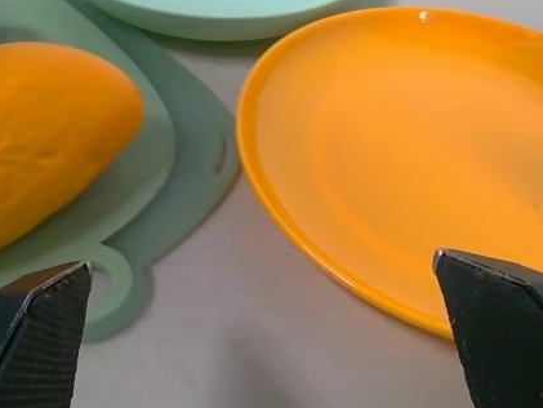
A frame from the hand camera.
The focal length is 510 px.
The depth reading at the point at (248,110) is 0.215 metres.
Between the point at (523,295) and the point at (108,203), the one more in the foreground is the point at (523,295).
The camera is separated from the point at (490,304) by 0.086 metres.
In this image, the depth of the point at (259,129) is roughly 0.216 metres.
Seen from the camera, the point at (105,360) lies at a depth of 0.152 metres.
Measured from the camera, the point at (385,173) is 0.222 metres away.
